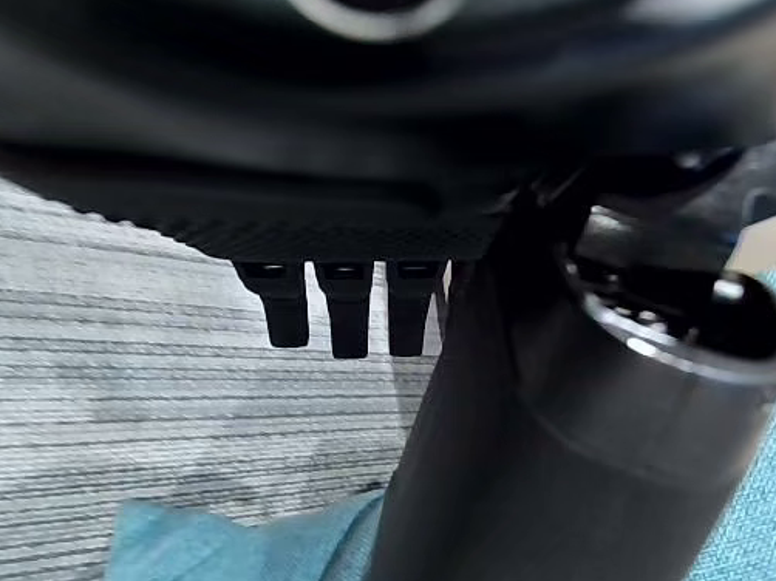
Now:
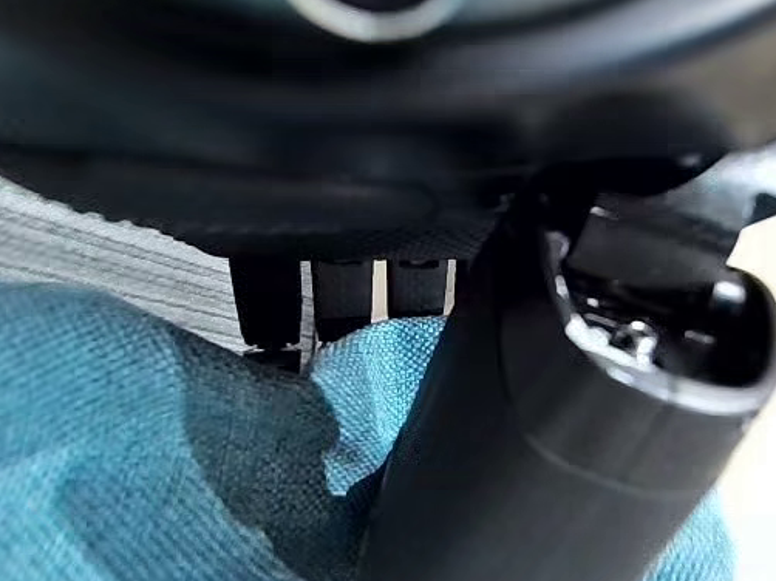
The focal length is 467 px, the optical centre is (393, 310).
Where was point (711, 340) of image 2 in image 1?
on the gripper
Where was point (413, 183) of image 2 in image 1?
on the gripper
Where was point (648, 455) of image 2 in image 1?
on the gripper
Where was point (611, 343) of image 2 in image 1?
on the gripper
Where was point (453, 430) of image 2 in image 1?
on the gripper
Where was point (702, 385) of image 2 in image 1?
on the gripper
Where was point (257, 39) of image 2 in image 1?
on the gripper
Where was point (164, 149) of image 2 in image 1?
on the gripper
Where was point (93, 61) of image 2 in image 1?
on the gripper
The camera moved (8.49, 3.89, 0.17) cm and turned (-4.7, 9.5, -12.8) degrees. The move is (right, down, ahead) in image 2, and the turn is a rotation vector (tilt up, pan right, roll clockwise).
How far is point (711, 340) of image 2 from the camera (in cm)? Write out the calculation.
Match in image 1: it moves with the camera, so can't triangulate
Estimated depth ≈ 6.7 cm
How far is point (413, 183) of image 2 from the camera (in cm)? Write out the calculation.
Match in image 1: it moves with the camera, so can't triangulate
Estimated depth ≈ 6.8 cm
